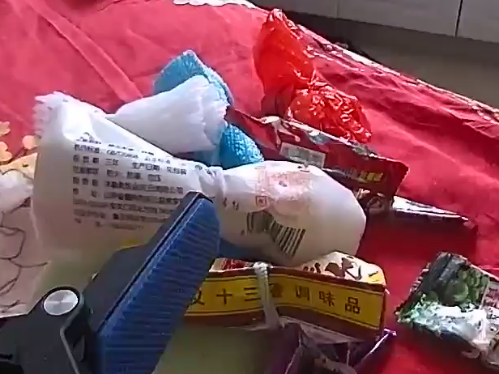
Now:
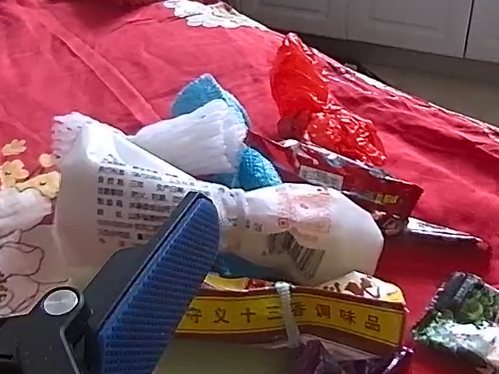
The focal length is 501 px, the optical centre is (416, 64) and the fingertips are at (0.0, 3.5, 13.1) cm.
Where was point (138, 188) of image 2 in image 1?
[113, 166]
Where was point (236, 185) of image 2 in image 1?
[216, 163]
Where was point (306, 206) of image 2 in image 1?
[285, 184]
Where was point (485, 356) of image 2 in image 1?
[470, 340]
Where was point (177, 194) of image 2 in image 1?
[154, 173]
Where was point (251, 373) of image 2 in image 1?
[229, 357]
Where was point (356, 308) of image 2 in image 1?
[336, 289]
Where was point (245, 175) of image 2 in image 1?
[226, 152]
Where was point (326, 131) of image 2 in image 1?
[309, 108]
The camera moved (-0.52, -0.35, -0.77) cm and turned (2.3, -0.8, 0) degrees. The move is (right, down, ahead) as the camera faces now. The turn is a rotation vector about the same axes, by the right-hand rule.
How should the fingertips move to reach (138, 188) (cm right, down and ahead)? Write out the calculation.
Match in image 1: (113, 166)
Lens distortion: too large to triangulate
Depth ≈ 18.9 cm
Right of the camera ≈ -12.1 cm
Down from the camera ≈ 5.4 cm
From the fingertips = (right, down, depth) - fingertips = (-12.1, 5.4, 18.9) - (0.0, 3.5, 13.1) = (-12.1, 1.9, 5.8) cm
If I closed now, would that point be between the fingertips? no
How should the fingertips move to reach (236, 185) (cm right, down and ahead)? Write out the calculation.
Match in image 1: (216, 163)
Lens distortion: too large to triangulate
Depth ≈ 25.7 cm
Right of the camera ≈ -9.9 cm
Down from the camera ≈ 6.7 cm
From the fingertips = (right, down, depth) - fingertips = (-9.9, 6.7, 25.7) - (0.0, 3.5, 13.1) = (-9.9, 3.2, 12.6) cm
If I closed now, would that point be between the fingertips? no
